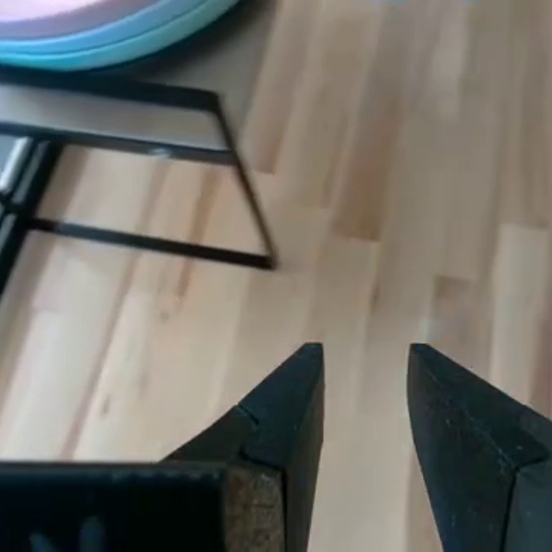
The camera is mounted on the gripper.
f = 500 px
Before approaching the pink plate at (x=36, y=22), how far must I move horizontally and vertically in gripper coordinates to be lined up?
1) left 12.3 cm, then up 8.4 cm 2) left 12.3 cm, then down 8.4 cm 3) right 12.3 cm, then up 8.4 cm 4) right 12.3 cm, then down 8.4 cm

1

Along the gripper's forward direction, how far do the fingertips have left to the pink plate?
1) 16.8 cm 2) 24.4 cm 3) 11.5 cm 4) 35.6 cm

3

